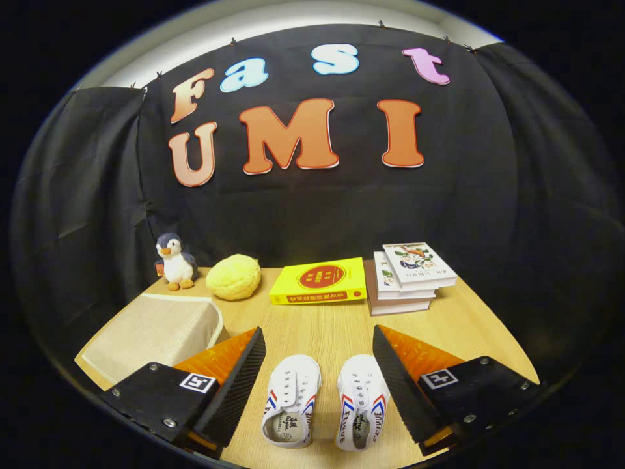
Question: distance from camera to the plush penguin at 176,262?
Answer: 0.649 m

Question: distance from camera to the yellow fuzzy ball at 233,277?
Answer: 0.565 m

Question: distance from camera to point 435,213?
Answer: 0.741 m

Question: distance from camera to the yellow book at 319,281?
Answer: 0.576 m

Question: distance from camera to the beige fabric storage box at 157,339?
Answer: 0.216 m

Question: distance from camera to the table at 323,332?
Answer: 0.440 m

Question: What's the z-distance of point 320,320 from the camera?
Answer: 0.483 m

